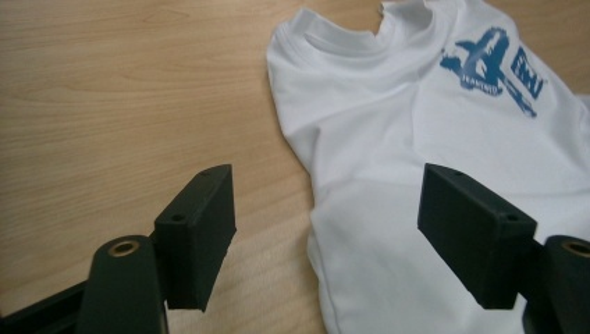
(1) Is the spot at [127, 54] nearer than 10 centimeters to the camera or not?
Solution: no
(2) depth of the spot at [148, 113]
(in centimetres) Leave out the unit.
Solution: 17.0
(3) I want to know how far the spot at [283, 73] is from the camera. (in centimetres) Leave out the unit.
Solution: 20.5
(4) Estimate how far the spot at [148, 113] lies from the spot at [127, 54] in the physical scene. (in centimetres) Leave out the unit.
Solution: 5.2
(5) Can you tell how far the spot at [121, 52] is from the camera, in centimetres? Leave out the unit.
Solution: 19.1
(6) The spot at [103, 230] and the spot at [379, 106]: which is further from the camera?
Solution: spot at [379, 106]
